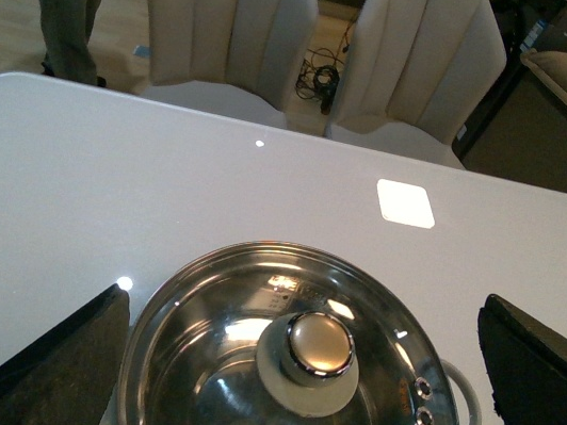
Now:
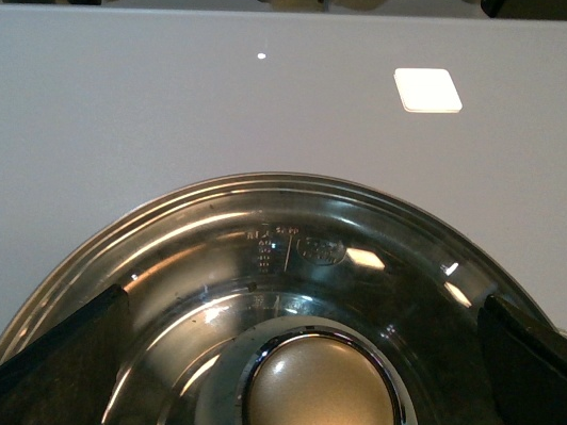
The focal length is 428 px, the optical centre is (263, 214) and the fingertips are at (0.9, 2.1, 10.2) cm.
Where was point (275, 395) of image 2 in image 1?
[301, 333]
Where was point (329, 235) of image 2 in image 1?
[319, 290]
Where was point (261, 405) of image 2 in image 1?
[295, 336]
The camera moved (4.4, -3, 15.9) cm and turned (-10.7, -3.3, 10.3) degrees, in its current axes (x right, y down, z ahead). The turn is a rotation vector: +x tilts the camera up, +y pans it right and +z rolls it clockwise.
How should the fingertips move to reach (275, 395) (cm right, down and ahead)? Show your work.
In image 1: (301, 333)
Lens distortion: small
Without the rotation = (301, 333) rotated by (10.7, 3.3, -10.3) degrees = (338, 241)
Shift in y = 241 - 395 = -154 px
Pixels from centre = 241 - 214 = 27 px
Depth = (focal length · move down - pixels from centre · move ahead) / shift = (428 · (-3) - 27 · 15.9) / (-154) = (-1284 - 429.3) / (-154) = -1713.3 / (-154) = 11.1 cm
Right of the camera = (x - centre x) · depth / focal length = (275 - 263) · 11.1 / 428 = 0.3 cm
Down from the camera = (y - centre y) · depth / focal length = (395 - 214) · 11.1 / 428 = 4.7 cm
From the fingertips = (right, down, depth) - fingertips = (0.3, 4.7, 11.1) - (0.9, 2.1, 10.2) = (-0.6, 2.6, 0.9) cm
Would closing now pinch that exact spot? no
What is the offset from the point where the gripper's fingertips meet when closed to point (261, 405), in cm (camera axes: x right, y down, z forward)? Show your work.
In image 1: (295, 336)
Lens distortion: small
Without the rotation = (295, 336) rotated by (10.7, 3.3, -10.3) degrees = (332, 244)
Shift in y = 244 - 405 = -161 px
Pixels from centre = 244 - 214 = 30 px
Depth = (focal length · move down - pixels from centre · move ahead) / shift = (428 · (-3) - 30 · 15.9) / (-161) = (-1284 - 477) / (-161) = -1761 / (-161) = 10.9 cm
Right of the camera = (x - centre x) · depth / focal length = (261 - 263) · 10.9 / 428 = -0.1 cm
Down from the camera = (y - centre y) · depth / focal length = (405 - 214) · 10.9 / 428 = 4.9 cm
From the fingertips = (right, down, depth) - fingertips = (-0.1, 4.9, 10.9) - (0.9, 2.1, 10.2) = (-1.0, 2.8, 0.7) cm
Would closing now pinch that exact spot? no
